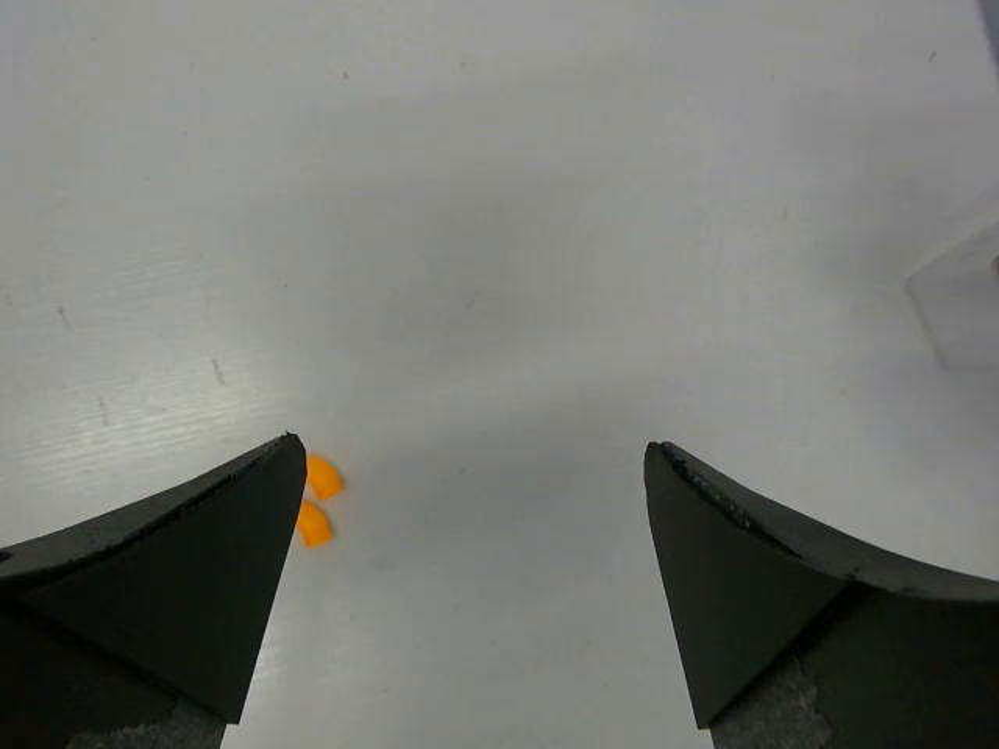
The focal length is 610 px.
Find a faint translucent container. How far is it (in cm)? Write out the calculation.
Pixel: (957, 295)
Edge pixels: (952, 248), (952, 369)
Size in pixels = 369 - 248 = 121 px
True size ≈ 10.2 cm
Distance = focal length × true size / size in pixels = 610 × 10.2 / 121 = 51.4 cm
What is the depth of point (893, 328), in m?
0.509
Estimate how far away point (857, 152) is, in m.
0.515
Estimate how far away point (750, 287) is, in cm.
47.2
